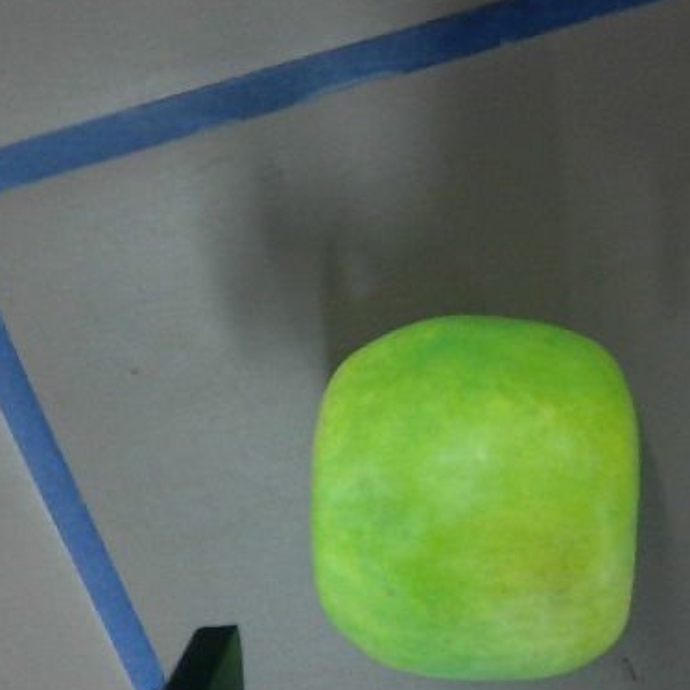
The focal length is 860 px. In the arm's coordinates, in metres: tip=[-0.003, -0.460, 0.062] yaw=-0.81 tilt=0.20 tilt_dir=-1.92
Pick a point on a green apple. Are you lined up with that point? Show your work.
Green apple: at (476, 478)
Where the gripper would land: (490, 614)
Offset right in the picture ≈ -0.003 m
Offset up in the picture ≈ 0.028 m
Picture right, in the arm's axes = (cos(yaw), sin(yaw)) = (cos(-0.81), sin(-0.81)) = (0.689, -0.724)
Picture up, in the arm's axes = (-sin(yaw), cos(yaw)) = (0.724, 0.689)
Move = offset right × picture right + offset up × picture up = -0.003 × (0.689, -0.724) + 0.028 × (0.724, 0.689) = (0.018, 0.021) m
Target = tip + move = (-0.003, -0.460) + (0.018, 0.021) = (0.015, -0.439) m
Distance to move = √(0.018² + 0.021²) = 0.028 m
Lined up (within 0.02 m)? 0.028 ≥ 0.02, so no
